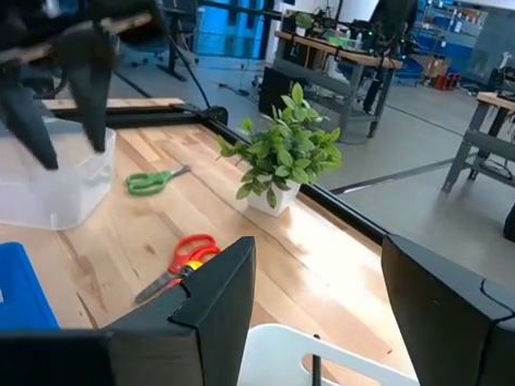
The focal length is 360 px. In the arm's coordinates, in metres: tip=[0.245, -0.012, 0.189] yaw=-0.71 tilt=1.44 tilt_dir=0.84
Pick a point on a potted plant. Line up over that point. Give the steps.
Potted plant: pixel (291, 153)
Going straight down, the gripper lands: below the image
Gap right in the image ≈ 0.002 m
Gap up in the image ≈ 0.342 m
Image right, in the arm's axes = (cos(yaw), sin(yaw)) = (cos(-0.71), sin(-0.71)) = (0.758, -0.652)
Image up, in the arm's axes = (-sin(yaw), cos(yaw)) = (0.652, 0.758)
Move = gap right * image right + gap up * image up = 0.002 * (0.758, -0.652) + 0.342 * (0.652, 0.758) = (0.225, 0.258) m
New position = tip + move = (0.245, -0.012) + (0.225, 0.258) = (0.470, 0.246) m
Length of the move = sqrt(0.225^2 + 0.258^2) = 0.342 m
Lined up before the move (within 0.02 m)? 0.342 >= 0.02, so no
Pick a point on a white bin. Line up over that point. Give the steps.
White bin: pixel (2, 190)
Going straight down, the gripper lands: below the image
Gap right in the image ≈ -0.300 m
Gap up in the image ≈ 0.245 m
Image right, in the arm's axes = (cos(yaw), sin(yaw)) = (cos(-0.71), sin(-0.71)) = (0.758, -0.652)
Image up, in the arm's axes = (-sin(yaw), cos(yaw)) = (0.652, 0.758)
Move = gap right * image right + gap up * image up = -0.300 * (0.758, -0.652) + 0.245 * (0.652, 0.758) = (-0.068, 0.381) m
New position = tip + move = (0.245, -0.012) + (-0.068, 0.381) = (0.177, 0.369) m
Length of the move = sqrt((-0.068)^2 + 0.381^2) = 0.387 m
Lined up before the move (within 0.02 m)? 0.387 >= 0.02, so no
